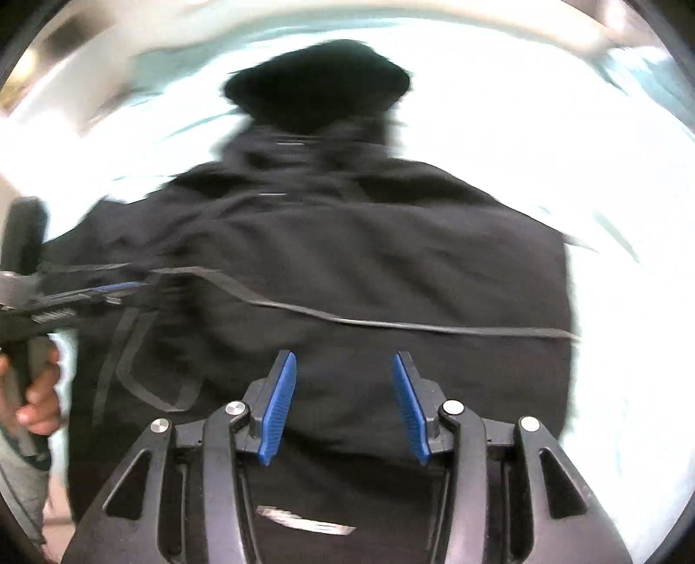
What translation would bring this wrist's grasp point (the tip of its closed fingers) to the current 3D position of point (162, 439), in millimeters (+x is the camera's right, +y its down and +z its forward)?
(-56, 9, -74)

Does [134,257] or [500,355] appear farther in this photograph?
[134,257]

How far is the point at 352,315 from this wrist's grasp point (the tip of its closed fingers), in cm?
8.4

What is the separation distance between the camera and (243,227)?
0.244 m

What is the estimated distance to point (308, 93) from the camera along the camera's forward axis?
29.2 cm

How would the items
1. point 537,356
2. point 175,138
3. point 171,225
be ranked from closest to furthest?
point 537,356
point 171,225
point 175,138

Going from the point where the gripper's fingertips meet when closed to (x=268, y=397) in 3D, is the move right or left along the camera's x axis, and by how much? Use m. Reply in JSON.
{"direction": "left", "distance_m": 0.028}

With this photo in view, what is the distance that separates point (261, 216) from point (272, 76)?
233mm

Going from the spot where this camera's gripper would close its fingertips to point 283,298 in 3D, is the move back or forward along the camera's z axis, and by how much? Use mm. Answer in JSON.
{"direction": "forward", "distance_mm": 90}

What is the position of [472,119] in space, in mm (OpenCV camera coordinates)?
(188, -256, 315)

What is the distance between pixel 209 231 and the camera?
0.250 meters

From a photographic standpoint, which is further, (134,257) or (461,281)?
(134,257)

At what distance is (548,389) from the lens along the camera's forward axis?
164mm

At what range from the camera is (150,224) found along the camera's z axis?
0.952ft

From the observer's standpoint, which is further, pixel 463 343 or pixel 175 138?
pixel 175 138

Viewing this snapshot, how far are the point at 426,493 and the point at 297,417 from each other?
4.87 inches

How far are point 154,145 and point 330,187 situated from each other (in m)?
0.441

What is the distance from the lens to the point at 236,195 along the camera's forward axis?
28.7 cm

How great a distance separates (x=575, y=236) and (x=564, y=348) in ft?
0.506

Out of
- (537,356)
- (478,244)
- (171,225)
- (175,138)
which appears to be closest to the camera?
(537,356)

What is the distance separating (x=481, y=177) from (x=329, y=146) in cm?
18.7

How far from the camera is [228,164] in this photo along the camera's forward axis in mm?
287

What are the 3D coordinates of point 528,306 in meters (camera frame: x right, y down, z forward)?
(0.162, 0.017, 0.200)

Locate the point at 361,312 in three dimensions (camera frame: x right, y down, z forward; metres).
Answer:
(0.010, 0.020, 0.212)

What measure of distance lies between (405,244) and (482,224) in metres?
0.086

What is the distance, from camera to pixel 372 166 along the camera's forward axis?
0.891 feet

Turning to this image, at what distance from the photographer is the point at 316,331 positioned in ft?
0.682
